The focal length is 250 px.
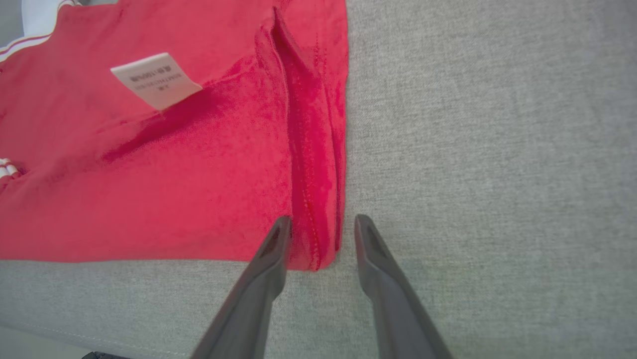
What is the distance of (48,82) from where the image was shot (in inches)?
8.13

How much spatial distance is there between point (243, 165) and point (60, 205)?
15.6 centimetres

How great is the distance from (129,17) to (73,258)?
190 millimetres

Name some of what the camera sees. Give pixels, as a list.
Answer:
- white label (155, 80)

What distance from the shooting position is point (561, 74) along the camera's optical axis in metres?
0.097

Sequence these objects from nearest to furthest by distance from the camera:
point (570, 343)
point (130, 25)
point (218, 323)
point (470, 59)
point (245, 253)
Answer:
point (218, 323) → point (570, 343) → point (470, 59) → point (245, 253) → point (130, 25)

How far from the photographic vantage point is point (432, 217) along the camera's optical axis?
4.19 inches

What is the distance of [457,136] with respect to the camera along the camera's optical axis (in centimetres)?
10.7

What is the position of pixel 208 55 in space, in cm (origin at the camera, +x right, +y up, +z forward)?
(-7.0, 9.3, 15.8)

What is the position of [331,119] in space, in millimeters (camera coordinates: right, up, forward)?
(8, 41, 127)

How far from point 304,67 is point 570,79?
0.119m

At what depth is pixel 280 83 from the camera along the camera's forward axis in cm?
13.5

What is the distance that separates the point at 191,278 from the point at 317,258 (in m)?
0.077

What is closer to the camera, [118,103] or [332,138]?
[332,138]

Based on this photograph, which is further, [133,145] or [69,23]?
[69,23]

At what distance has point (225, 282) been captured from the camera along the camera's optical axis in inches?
5.30

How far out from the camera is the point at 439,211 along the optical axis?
106 mm

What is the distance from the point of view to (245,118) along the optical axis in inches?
5.63
